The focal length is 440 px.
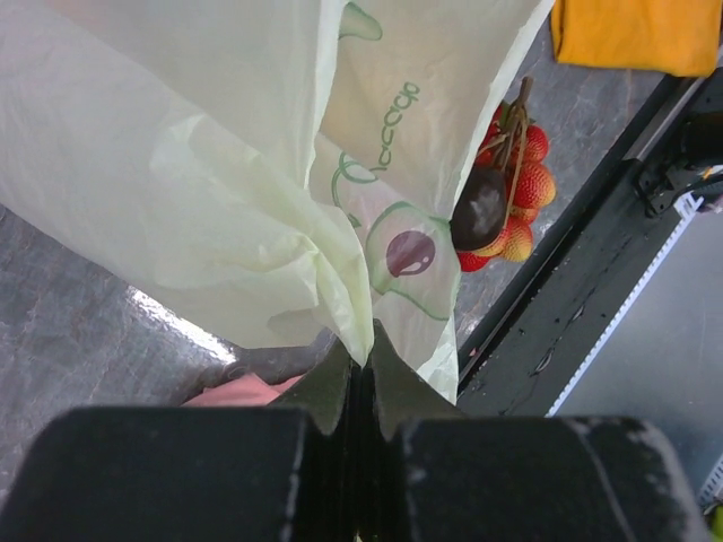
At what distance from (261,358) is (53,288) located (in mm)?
162

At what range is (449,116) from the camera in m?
0.219

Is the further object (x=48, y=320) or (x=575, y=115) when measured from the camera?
(x=575, y=115)

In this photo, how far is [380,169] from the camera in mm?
220

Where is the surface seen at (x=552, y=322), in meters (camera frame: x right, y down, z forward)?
(0.208, 0.056, 0.497)

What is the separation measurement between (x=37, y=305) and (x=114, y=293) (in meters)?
0.049

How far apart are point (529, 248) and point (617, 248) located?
0.212m

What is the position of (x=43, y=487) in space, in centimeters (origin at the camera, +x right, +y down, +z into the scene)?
(-2.2, 1.5, 3.0)

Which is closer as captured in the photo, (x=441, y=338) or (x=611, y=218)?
(x=441, y=338)

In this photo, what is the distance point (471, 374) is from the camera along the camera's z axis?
0.469 metres

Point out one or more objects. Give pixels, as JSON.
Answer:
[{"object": "bag", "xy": [203, 169]}]

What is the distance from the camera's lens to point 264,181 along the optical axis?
132 mm

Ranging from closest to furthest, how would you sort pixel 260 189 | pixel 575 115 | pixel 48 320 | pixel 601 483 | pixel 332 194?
pixel 601 483
pixel 260 189
pixel 332 194
pixel 48 320
pixel 575 115

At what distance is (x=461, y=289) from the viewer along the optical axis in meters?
0.446

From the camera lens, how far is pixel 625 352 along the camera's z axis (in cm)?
55.1

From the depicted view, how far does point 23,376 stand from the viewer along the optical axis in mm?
315

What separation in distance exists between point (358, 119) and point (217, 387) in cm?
23.6

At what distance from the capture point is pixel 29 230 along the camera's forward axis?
0.305 meters
